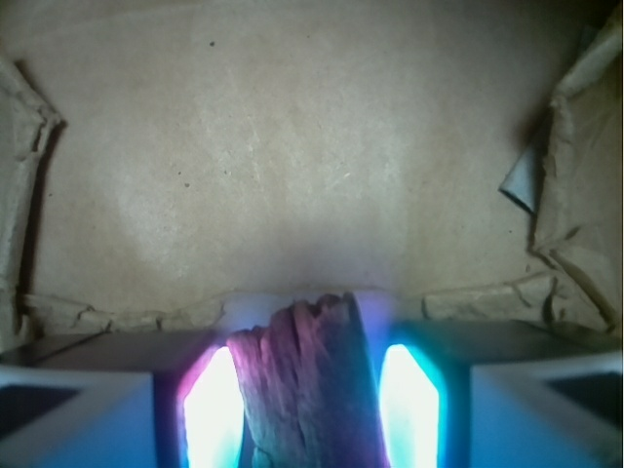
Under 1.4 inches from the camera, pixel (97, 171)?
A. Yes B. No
B. No
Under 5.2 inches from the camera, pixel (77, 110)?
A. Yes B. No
A. Yes
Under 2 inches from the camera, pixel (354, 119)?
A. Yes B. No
B. No
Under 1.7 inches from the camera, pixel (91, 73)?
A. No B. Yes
A. No
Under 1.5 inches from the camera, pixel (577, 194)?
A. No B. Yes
A. No
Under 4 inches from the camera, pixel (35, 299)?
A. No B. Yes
B. Yes
